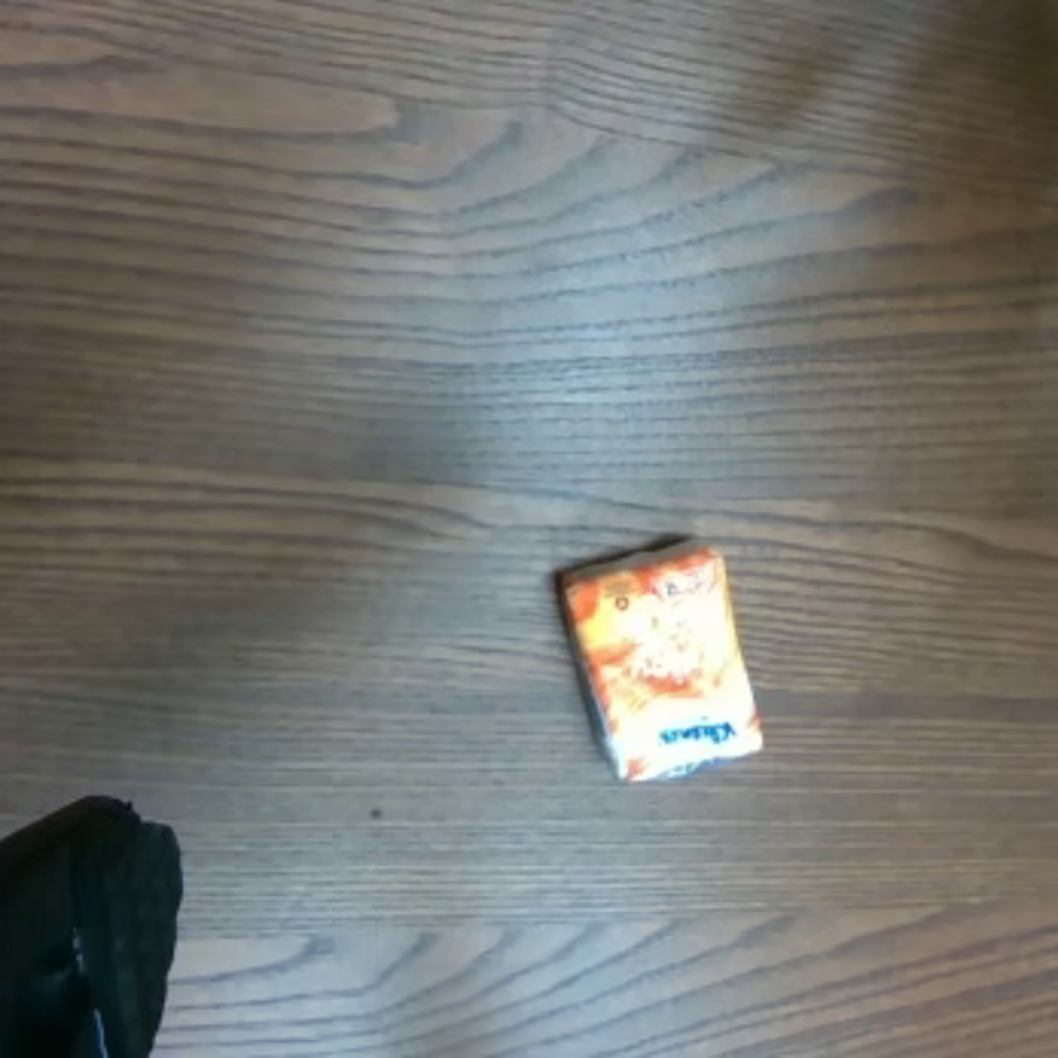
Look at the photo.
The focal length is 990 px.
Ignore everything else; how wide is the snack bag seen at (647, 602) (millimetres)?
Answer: Best guess: 52 millimetres.
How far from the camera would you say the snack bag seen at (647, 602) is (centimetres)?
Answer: Somewhere near 32.5 centimetres.
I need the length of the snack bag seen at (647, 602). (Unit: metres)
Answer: I'd say 0.077 metres.
